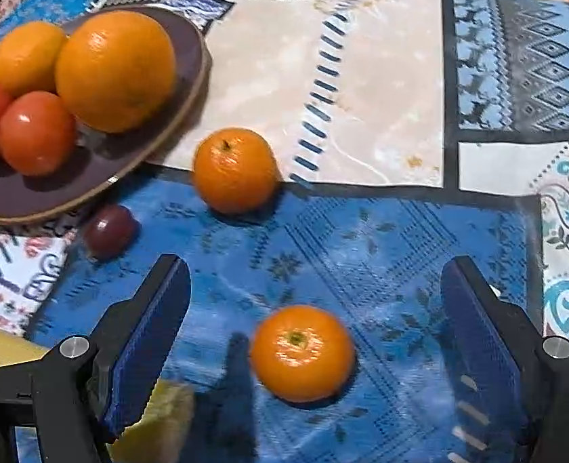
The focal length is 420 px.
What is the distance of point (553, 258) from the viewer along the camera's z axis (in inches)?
5.75

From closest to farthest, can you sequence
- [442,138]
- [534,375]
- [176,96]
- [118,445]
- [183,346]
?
[534,375]
[118,445]
[183,346]
[442,138]
[176,96]

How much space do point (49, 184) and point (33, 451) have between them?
14.4 centimetres

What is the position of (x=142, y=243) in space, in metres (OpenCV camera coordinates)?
(-0.066, 0.007, 0.188)

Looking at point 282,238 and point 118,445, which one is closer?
point 118,445

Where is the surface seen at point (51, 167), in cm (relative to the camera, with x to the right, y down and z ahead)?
(-12.6, -3.0, 19.9)

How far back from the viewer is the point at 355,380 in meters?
0.15

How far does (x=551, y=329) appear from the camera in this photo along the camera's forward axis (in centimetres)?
13.6

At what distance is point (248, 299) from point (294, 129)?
89 mm

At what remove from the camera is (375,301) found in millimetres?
159

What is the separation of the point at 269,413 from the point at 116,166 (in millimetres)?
140

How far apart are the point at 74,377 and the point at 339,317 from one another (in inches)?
4.22

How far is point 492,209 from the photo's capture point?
0.531 ft

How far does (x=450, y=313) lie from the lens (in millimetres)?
108

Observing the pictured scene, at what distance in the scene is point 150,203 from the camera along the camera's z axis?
20.1 centimetres

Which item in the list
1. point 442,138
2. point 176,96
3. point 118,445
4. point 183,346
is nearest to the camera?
point 118,445

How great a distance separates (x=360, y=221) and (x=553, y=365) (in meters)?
0.11

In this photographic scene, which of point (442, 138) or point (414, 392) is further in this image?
point (442, 138)

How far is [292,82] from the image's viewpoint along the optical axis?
0.717ft

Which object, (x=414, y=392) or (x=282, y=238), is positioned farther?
(x=282, y=238)

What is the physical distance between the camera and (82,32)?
17.9 cm

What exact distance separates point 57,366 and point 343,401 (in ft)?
0.34

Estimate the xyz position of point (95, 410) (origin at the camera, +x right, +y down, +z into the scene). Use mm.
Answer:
(-36, 35, 69)
